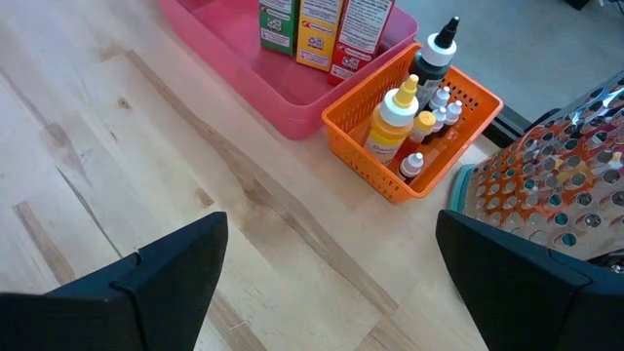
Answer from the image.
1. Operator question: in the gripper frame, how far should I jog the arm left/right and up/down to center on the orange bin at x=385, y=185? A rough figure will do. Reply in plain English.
It's 57 mm to the right and 55 mm down in the gripper's frame.
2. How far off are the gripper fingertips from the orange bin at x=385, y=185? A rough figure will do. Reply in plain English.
It measures 188 mm.
